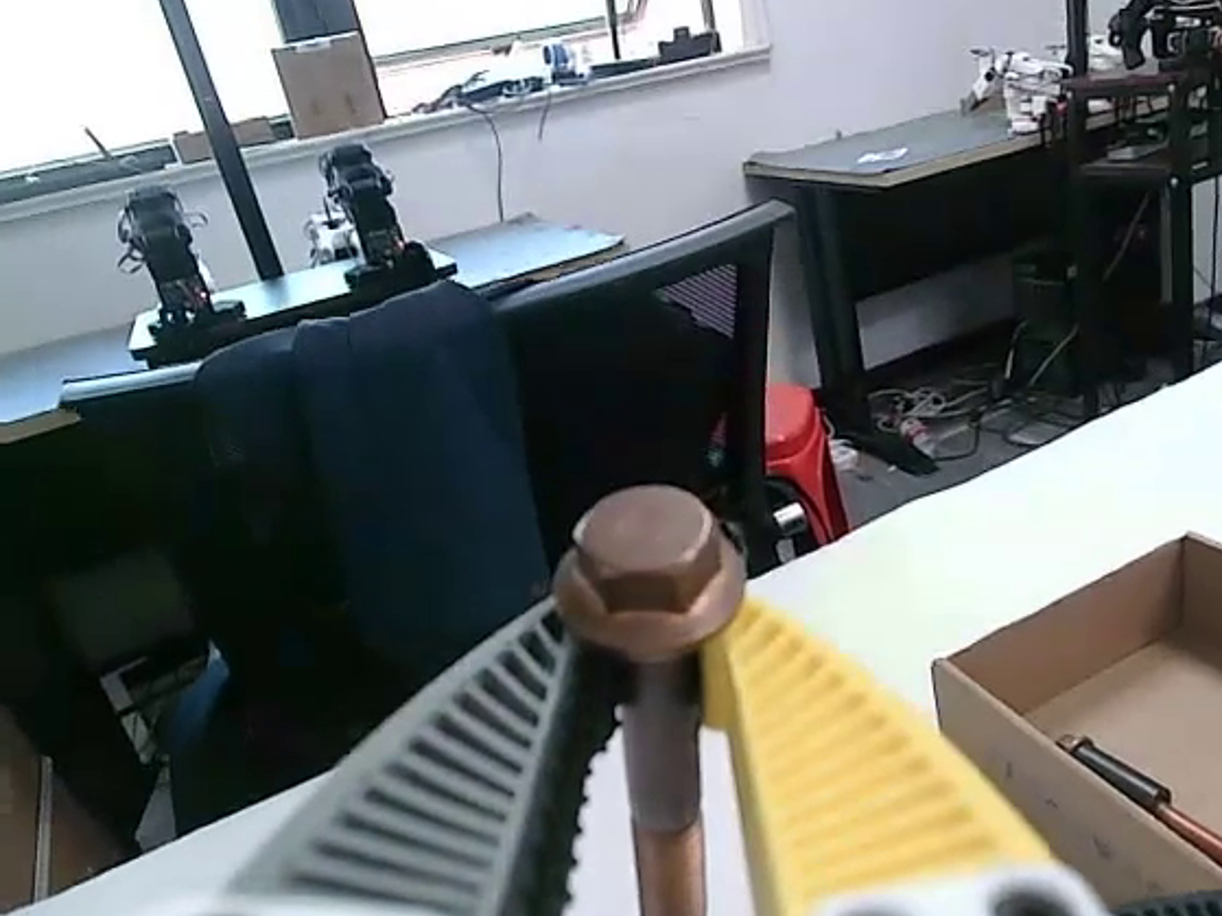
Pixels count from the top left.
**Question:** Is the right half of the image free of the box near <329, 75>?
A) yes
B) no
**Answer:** A) yes

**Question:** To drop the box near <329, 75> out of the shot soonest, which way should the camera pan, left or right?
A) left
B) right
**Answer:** B) right

